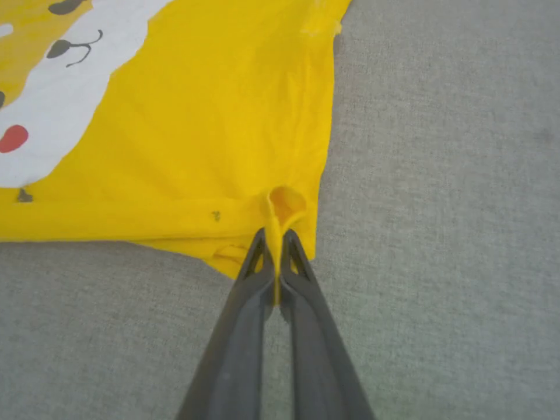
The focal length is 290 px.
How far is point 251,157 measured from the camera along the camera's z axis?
0.14 meters

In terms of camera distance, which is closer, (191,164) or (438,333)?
(438,333)

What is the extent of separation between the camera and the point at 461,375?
0.373 ft

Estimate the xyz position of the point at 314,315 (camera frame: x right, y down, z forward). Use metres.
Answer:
(0.008, 0.025, 0.069)

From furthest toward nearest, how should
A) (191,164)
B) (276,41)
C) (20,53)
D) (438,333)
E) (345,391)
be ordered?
(20,53) → (276,41) → (191,164) → (438,333) → (345,391)

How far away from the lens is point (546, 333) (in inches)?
4.63

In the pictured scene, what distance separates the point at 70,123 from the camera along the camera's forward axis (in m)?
0.17

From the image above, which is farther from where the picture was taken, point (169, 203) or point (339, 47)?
point (339, 47)

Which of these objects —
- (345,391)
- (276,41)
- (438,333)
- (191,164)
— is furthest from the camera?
(276,41)

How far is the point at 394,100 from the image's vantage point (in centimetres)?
16.6

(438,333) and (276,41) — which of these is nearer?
(438,333)

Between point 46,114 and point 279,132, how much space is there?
5.97 inches

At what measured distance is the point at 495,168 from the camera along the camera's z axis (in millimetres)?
146

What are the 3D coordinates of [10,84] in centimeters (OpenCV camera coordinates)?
(-19.1, -8.9, 18.7)

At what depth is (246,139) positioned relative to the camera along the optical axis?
15.0cm

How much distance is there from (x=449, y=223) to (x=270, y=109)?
10.5 cm

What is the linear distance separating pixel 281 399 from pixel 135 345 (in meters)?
0.07

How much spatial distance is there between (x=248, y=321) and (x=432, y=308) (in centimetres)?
9.1

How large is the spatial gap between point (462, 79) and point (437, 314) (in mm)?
136

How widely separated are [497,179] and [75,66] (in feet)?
0.87

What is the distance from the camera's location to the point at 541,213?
0.448 feet

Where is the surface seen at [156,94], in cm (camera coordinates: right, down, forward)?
(-7.5, -7.1, 17.1)

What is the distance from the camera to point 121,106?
0.554 feet
